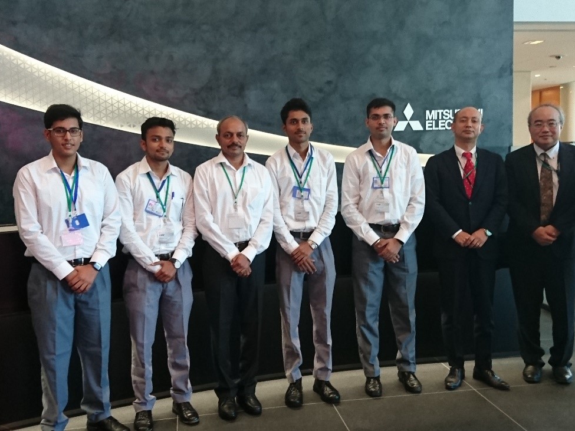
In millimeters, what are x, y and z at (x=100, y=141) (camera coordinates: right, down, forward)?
(-1473, -582, 4481)

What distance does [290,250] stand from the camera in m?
3.57

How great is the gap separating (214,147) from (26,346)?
210cm

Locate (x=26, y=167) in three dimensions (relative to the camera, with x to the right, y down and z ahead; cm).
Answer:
(-137, -25, 299)

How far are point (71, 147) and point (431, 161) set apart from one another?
231cm

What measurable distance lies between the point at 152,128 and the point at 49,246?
2.91 ft

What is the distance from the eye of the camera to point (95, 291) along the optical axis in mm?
3159

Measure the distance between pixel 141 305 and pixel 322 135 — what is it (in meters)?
2.35

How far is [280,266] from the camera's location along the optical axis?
144 inches

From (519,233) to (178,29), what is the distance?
3.03 m

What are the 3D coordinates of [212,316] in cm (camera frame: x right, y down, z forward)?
(-45, 61, 342)

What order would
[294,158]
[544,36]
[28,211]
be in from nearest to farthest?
1. [28,211]
2. [294,158]
3. [544,36]

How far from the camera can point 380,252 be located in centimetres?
367

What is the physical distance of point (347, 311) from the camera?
4.31 metres

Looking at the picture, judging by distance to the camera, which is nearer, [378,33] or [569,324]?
[569,324]

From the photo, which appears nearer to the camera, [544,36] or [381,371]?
[381,371]

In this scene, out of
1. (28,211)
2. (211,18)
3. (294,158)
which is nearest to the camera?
(28,211)

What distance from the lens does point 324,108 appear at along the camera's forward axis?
489cm

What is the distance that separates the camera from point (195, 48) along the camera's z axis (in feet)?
15.0

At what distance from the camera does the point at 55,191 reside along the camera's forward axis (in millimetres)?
3008

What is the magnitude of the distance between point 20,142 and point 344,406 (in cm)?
303

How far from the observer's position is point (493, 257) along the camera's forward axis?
12.4 ft
